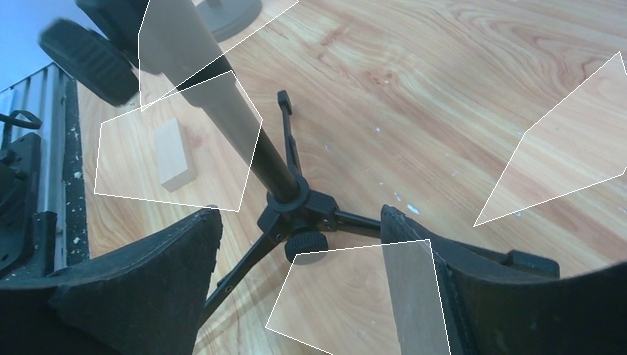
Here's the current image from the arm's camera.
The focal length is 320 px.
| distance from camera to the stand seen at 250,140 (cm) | 12.5 |
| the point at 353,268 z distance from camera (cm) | 17.9 |
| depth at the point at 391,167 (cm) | 21.0 |
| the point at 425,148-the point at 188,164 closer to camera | point at 425,148 |
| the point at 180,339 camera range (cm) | 10.5 |
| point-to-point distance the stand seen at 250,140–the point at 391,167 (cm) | 11.5 |
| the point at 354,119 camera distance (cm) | 24.5 |
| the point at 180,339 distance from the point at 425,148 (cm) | 17.6 |
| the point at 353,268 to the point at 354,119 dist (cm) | 11.7 |
